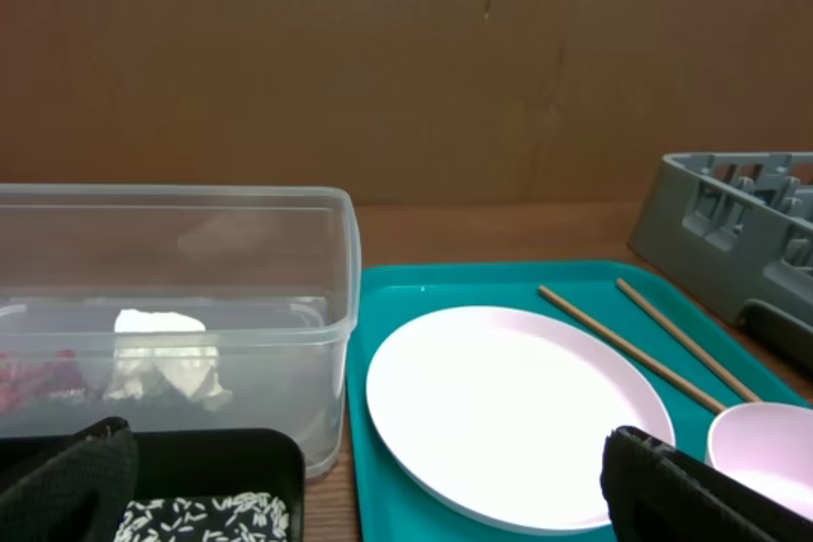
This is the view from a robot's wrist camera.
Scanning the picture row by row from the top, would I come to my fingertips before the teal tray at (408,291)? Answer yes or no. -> No.
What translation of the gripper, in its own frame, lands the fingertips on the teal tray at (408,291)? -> Right 1.3 in / down 5.4 in / forward 12.6 in.
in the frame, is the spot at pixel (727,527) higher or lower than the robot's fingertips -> Lower.
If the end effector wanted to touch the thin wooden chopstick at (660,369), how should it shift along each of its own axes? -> Right 8.3 in / down 5.8 in / forward 8.6 in.
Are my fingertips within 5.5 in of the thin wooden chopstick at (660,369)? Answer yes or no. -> No.
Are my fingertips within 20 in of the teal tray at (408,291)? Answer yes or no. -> Yes.
